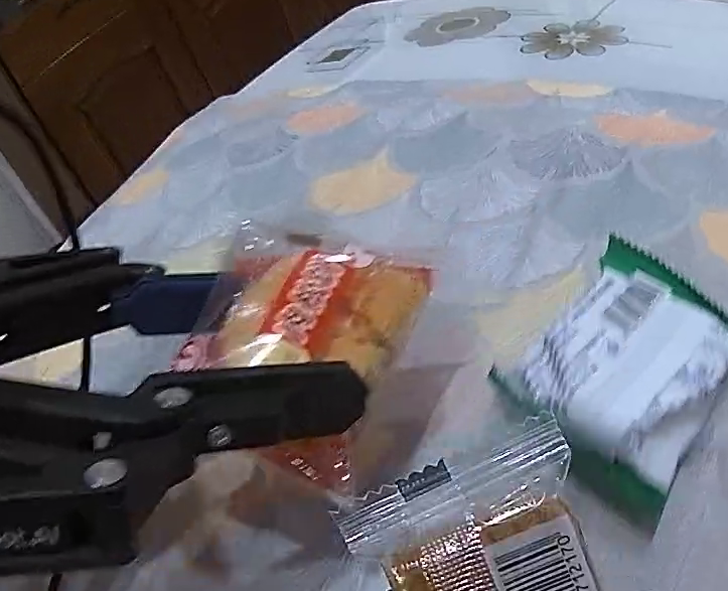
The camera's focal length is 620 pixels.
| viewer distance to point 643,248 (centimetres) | 21.9 |
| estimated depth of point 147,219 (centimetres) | 39.0 |
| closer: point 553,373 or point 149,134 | point 553,373 |
